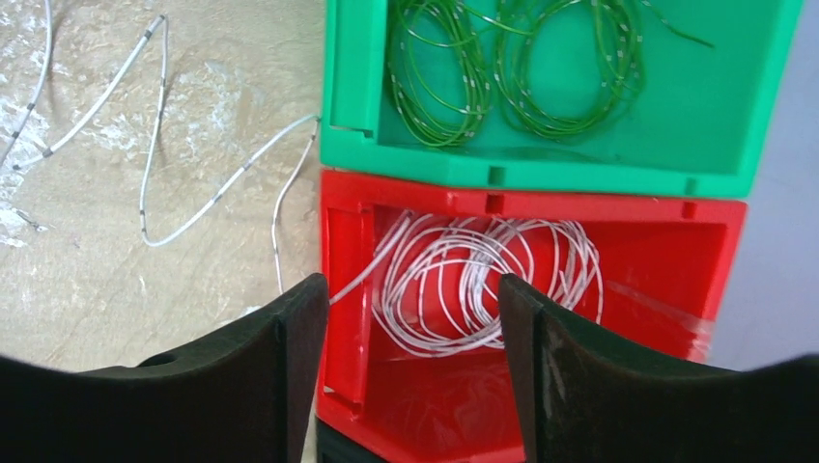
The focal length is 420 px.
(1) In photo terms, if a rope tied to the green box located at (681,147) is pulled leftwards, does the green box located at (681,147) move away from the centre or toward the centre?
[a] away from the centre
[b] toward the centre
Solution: b
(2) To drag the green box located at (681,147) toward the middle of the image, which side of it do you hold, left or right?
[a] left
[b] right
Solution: a
